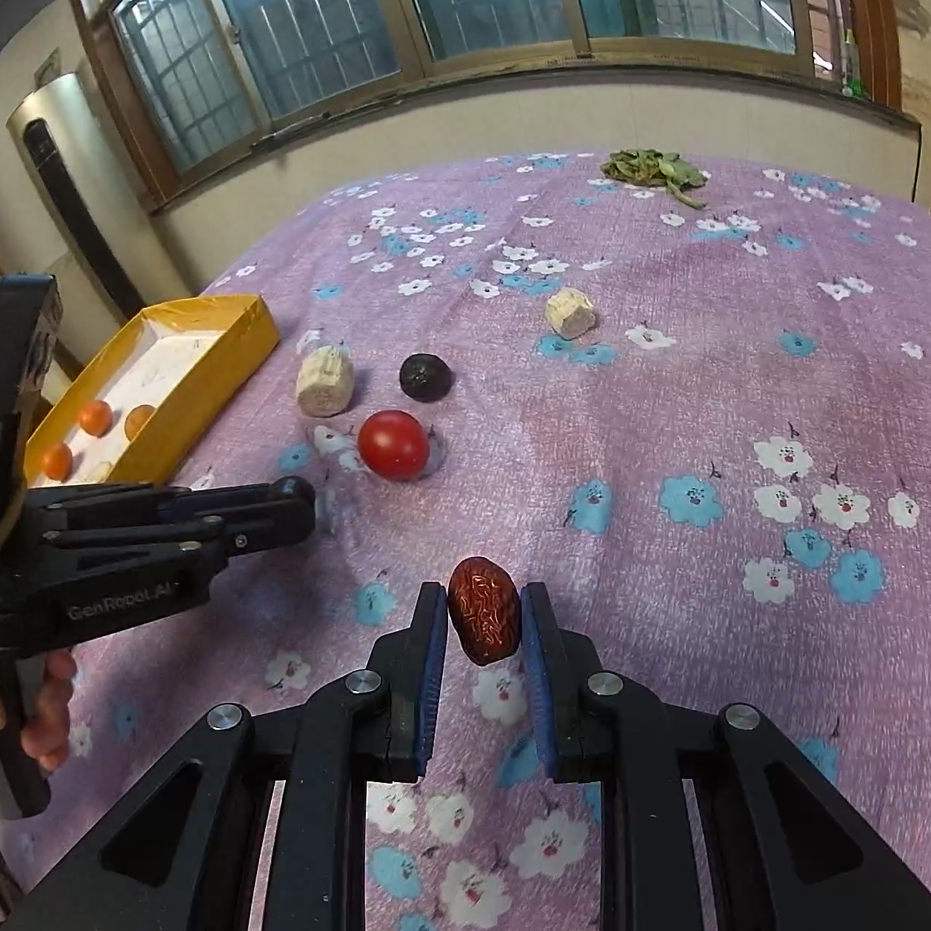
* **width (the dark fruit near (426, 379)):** 3 centimeters
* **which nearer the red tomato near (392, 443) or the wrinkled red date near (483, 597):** the wrinkled red date
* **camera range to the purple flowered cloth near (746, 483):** 16 centimeters
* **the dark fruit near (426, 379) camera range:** 22 centimeters
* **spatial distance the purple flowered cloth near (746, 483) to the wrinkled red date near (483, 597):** 12 centimeters
